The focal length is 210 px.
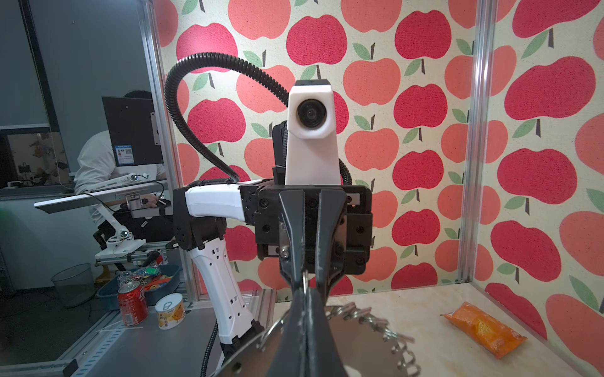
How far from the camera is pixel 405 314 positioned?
2.133 ft

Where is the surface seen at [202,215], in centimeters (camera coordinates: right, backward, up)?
(-19.5, -40.0, -6.3)

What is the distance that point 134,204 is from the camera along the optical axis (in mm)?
803

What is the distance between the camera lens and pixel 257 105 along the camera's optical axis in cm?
69.0

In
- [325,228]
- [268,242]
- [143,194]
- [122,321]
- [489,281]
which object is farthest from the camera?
[143,194]

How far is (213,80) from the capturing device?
2.202ft

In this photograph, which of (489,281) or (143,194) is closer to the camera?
(489,281)

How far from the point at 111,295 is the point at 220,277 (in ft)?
1.98

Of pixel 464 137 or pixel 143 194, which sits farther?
pixel 143 194

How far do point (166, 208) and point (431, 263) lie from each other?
3.424ft

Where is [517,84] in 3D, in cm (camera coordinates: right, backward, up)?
(60.6, -60.2, 25.3)

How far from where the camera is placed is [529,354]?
51.2 cm

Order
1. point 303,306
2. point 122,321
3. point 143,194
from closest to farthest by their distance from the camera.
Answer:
1. point 303,306
2. point 122,321
3. point 143,194

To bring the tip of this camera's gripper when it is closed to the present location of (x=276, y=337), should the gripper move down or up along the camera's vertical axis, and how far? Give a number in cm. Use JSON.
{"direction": "down", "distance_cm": 2.6}

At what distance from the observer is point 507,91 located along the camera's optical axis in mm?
632

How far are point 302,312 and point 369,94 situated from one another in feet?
2.36

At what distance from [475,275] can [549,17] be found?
0.75 meters

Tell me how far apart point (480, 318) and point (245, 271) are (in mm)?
721

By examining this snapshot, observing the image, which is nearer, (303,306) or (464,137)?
(303,306)

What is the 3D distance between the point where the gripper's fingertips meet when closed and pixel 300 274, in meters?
0.01

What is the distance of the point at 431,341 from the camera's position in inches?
22.13

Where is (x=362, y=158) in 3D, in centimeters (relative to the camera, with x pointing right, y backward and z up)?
(19.8, -72.9, 6.7)

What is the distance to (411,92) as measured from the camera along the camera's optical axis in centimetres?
70.0

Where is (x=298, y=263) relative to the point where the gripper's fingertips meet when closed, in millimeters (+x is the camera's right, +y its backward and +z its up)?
(-3, -19, 9)

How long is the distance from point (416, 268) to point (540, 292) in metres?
0.32

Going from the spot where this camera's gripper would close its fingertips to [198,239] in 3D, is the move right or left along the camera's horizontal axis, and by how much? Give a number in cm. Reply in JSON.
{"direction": "left", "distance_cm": 21.3}

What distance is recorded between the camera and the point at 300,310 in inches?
3.07
